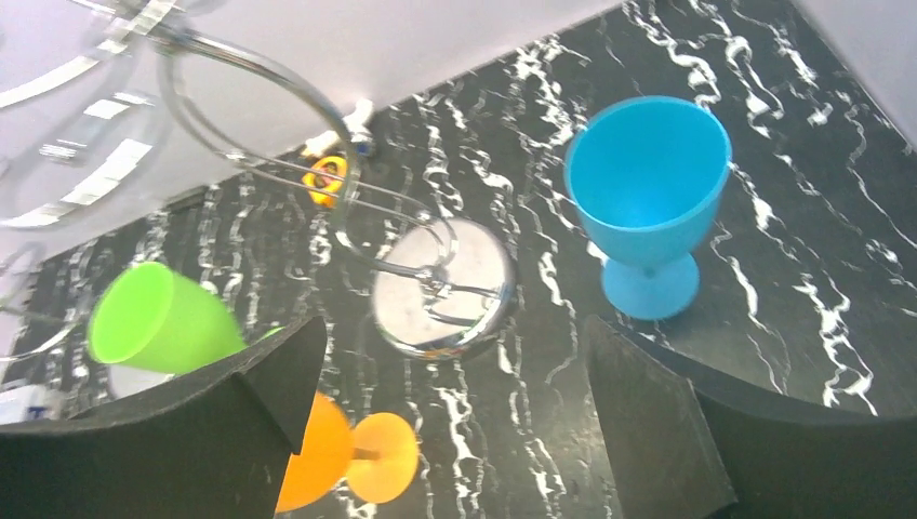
the green cup at (163, 327) separation from fingertips: 29.5 cm
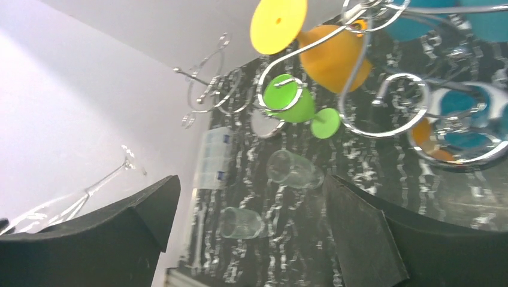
the rack at (367, 12) separation from fingertips: 17.4 cm
